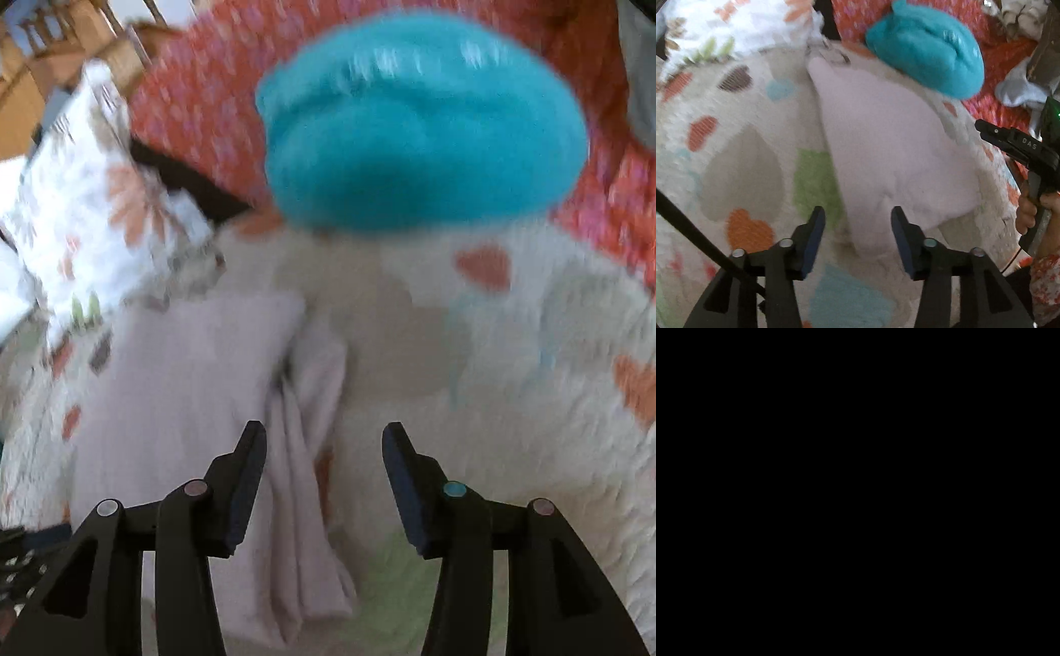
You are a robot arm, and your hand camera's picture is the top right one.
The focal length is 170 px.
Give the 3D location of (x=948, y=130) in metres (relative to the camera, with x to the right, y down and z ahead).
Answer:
(0.208, -0.079, 0.345)

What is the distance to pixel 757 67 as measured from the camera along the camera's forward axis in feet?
0.800

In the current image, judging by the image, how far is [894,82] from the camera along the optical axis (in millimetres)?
343

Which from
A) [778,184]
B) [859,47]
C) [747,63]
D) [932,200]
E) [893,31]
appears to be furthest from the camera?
[859,47]

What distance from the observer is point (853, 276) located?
0.142m

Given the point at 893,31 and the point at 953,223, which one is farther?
the point at 893,31

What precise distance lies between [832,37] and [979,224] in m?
0.583

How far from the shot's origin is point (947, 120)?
36.2 cm

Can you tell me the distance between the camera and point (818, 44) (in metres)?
0.321

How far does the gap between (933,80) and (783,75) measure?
13.56 inches

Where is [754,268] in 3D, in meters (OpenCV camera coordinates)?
(-0.051, 0.051, 0.060)

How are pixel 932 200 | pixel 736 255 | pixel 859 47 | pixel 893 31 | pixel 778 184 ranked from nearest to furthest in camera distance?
pixel 736 255 < pixel 778 184 < pixel 932 200 < pixel 893 31 < pixel 859 47

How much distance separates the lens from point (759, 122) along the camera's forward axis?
19.9 cm

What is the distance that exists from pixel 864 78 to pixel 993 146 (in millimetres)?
453

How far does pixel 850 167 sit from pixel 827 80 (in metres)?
0.133

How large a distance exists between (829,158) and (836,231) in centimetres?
8.6

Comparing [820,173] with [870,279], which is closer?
[870,279]

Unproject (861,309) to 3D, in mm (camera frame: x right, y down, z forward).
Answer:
(3, 147, 124)

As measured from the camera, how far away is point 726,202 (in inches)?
5.49

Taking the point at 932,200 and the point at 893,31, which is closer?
the point at 932,200

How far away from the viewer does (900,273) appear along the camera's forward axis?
157 mm

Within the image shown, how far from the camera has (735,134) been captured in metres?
0.180

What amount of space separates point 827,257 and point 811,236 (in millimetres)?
80
